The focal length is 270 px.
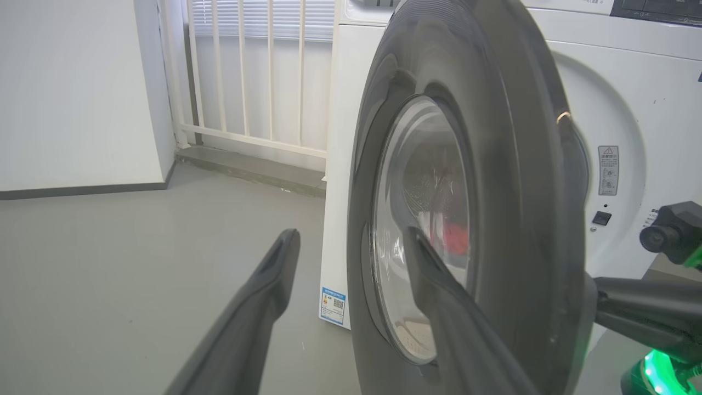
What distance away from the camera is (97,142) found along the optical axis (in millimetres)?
1333

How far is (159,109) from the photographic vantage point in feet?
5.081

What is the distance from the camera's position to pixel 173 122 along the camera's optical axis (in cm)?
181.4

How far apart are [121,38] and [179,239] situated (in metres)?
1.006

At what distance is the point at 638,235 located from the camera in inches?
16.22

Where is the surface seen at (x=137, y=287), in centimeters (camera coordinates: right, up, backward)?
(-69.4, -24.8, -84.5)

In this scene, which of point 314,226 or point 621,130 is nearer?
point 621,130

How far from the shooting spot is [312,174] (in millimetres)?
1710

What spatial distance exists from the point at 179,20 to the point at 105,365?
1.853 meters

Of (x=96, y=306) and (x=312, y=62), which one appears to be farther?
(x=312, y=62)

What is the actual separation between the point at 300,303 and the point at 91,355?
1.761 ft

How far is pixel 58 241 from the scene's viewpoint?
3.341 ft

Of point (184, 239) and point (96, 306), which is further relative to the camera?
point (184, 239)

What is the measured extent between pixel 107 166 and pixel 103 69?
19.40 inches

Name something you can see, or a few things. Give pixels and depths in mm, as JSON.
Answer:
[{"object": "blue label", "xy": [333, 304], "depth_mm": 721}, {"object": "white railing", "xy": [243, 78], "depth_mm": 1516}]

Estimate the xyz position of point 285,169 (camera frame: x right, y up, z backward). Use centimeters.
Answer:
(-43.2, 27.7, -175.1)

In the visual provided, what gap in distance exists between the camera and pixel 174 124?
1845 millimetres

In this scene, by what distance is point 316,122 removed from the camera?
1528mm
